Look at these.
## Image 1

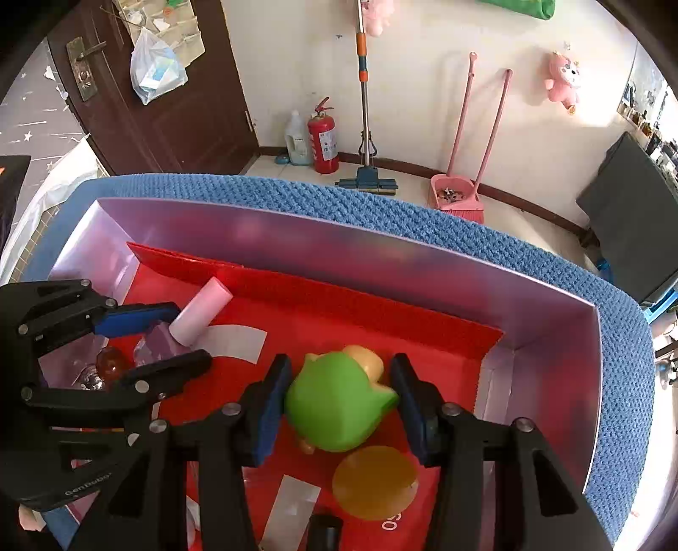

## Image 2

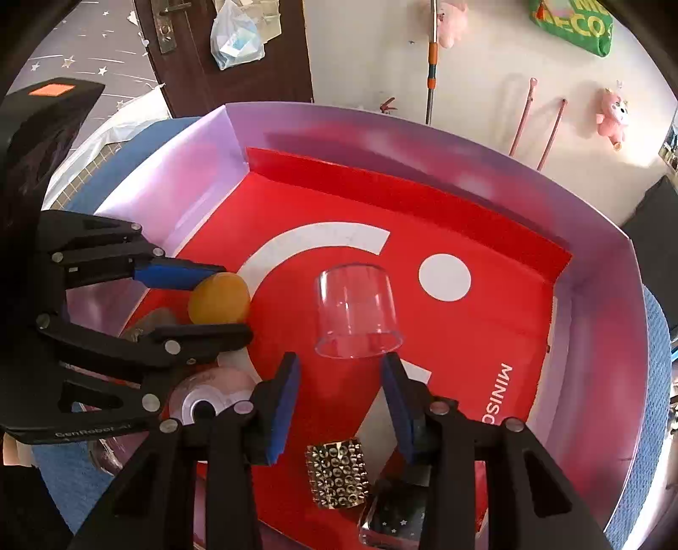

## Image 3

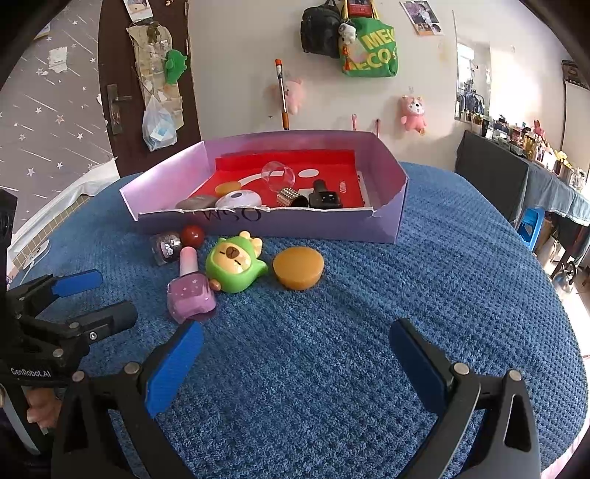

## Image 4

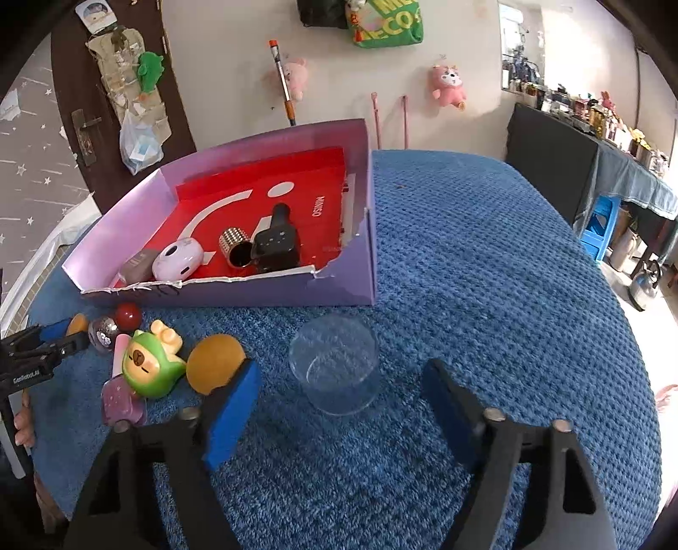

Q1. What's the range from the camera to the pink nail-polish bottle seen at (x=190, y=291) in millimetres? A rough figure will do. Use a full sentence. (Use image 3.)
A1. The range from the camera to the pink nail-polish bottle seen at (x=190, y=291) is 150 mm.

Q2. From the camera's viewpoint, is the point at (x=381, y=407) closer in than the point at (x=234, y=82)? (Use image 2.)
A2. yes

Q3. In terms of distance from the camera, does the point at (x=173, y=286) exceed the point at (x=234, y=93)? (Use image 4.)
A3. no

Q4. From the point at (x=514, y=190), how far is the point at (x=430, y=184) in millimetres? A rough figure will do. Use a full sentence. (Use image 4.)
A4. Between the point at (x=514, y=190) and the point at (x=430, y=184), the distance is 111 mm.

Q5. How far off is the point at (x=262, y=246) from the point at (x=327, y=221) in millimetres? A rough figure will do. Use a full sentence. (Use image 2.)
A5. The distance separating the point at (x=327, y=221) and the point at (x=262, y=246) is roughly 47 mm.

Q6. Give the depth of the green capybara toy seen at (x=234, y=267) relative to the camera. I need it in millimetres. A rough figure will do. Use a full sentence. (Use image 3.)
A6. The green capybara toy seen at (x=234, y=267) appears at a camera distance of 156 mm.

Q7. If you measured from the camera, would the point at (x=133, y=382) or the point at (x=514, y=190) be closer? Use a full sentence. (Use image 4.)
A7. Between the point at (x=133, y=382) and the point at (x=514, y=190), the one closer to the camera is the point at (x=133, y=382).

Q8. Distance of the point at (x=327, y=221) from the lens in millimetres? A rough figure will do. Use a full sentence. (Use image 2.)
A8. The point at (x=327, y=221) has a depth from the camera of 172 mm.

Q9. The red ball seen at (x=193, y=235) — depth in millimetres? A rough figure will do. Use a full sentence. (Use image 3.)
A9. In camera coordinates, the red ball seen at (x=193, y=235) has a depth of 206 mm.

